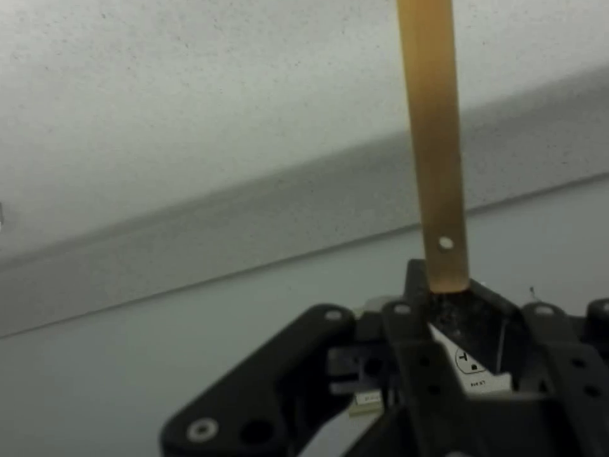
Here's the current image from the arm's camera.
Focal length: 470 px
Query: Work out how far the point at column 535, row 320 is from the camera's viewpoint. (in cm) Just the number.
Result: 11.2
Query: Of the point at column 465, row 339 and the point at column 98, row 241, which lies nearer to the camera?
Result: point at column 465, row 339
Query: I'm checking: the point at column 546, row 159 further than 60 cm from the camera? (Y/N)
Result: N.
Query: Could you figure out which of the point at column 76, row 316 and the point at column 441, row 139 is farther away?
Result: point at column 76, row 316
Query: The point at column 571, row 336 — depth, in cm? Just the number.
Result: 10.6
